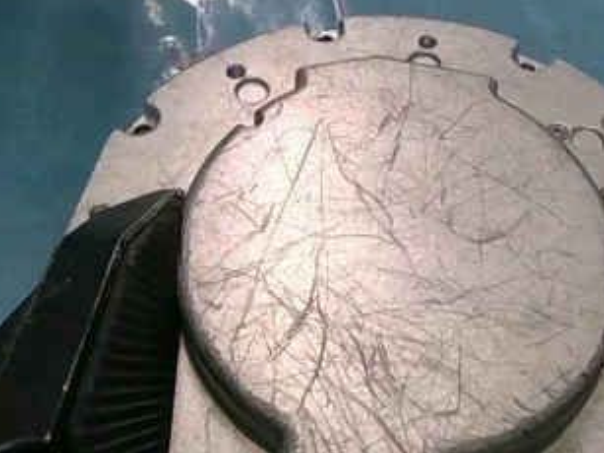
Say which is nearer to the lens: the lid at pixel (392, 257) or the spot at (498, 85).
lid at pixel (392, 257)
Camera-to-spot at (95, 450) range? (Unit: inches)
2.7
Does the spot at (597, 416) or the spot at (353, 48) sit farther from the camera?
spot at (353, 48)
